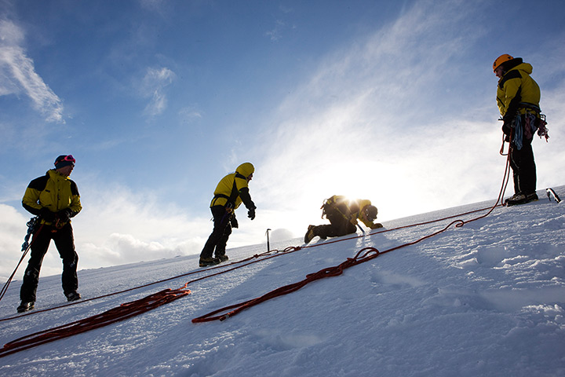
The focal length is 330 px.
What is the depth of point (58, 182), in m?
3.77
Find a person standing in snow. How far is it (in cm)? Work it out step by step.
Position in the image: (53, 227)
Endpoints: (31, 309), (61, 155)
Size in pixels = sqrt((61 - 31)^2 + (309 - 155)^2) = 157 px
True size: about 175.9 cm
Depth = focal length * true size / size in pixels = 330 * 175.9 / 157 = 369.7 cm
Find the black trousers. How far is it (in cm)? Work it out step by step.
Position in the image: (40, 253)
Endpoints: (30, 301), (69, 222)
Size in pixels = sqrt((69 - 30)^2 + (301 - 222)^2) = 88 px
True size: about 97.4 cm
Depth = focal length * true size / size in pixels = 330 * 97.4 / 88 = 365.3 cm
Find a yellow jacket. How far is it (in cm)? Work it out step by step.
Position in the image: (52, 195)
Endpoints: (23, 195), (79, 195)
Size in pixels = 79 - 23 = 56 px
True size: about 62.9 cm
Depth = focal length * true size / size in pixels = 330 * 62.9 / 56 = 370.7 cm
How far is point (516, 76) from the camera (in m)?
3.71
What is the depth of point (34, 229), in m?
3.65
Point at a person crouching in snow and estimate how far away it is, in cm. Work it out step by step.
Position in the image: (227, 212)
Endpoints: (207, 265), (246, 162)
Size in pixels = sqrt((246 - 207)^2 + (265 - 162)^2) = 110 px
True size: about 165.5 cm
Depth = focal length * true size / size in pixels = 330 * 165.5 / 110 = 496.5 cm
